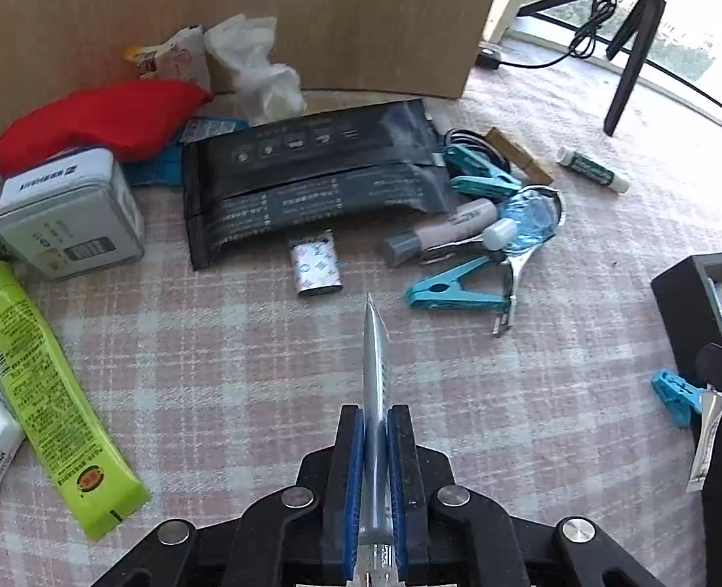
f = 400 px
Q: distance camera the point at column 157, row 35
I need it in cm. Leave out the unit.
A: 19.7
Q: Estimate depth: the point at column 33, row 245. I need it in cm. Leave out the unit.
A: 14.7
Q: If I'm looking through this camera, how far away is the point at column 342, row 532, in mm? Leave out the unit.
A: 67
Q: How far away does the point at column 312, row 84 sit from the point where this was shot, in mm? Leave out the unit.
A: 259
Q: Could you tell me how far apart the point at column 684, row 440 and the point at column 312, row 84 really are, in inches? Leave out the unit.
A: 14.7
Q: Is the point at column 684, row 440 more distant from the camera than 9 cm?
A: Yep.
